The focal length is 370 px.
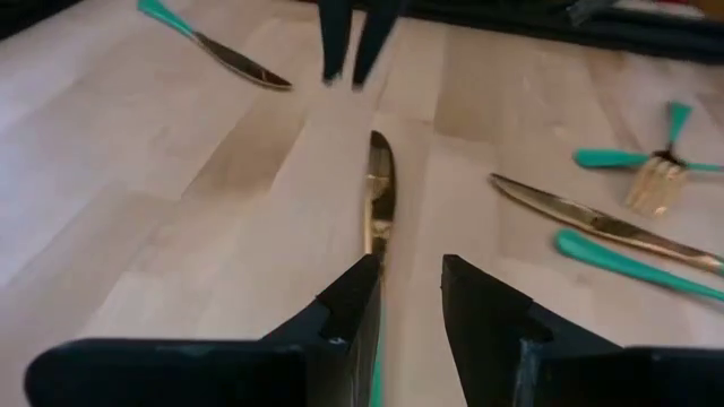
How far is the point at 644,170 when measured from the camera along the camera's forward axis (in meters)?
0.237

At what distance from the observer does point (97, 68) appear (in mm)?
299

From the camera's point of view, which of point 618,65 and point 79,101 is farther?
point 618,65

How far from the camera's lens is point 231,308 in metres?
0.171

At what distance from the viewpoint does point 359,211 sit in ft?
0.705

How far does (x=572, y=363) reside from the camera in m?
0.045

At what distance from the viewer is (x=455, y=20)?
0.399m

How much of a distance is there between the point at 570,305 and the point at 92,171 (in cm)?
28.3

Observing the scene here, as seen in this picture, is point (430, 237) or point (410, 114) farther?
point (410, 114)

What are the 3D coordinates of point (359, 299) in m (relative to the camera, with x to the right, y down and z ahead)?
(-0.001, 0.019, 0.076)

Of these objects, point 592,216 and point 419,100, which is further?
point 419,100

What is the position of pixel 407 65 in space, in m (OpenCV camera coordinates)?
(0.039, -0.130, 0.335)

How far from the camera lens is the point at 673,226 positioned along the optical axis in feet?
0.733

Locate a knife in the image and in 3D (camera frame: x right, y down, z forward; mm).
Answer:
(379,193), at (9, -8, 225)

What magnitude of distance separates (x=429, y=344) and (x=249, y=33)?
33.3 centimetres

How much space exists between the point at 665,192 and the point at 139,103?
36.6cm

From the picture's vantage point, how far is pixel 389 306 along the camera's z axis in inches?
6.94

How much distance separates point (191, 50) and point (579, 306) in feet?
1.172
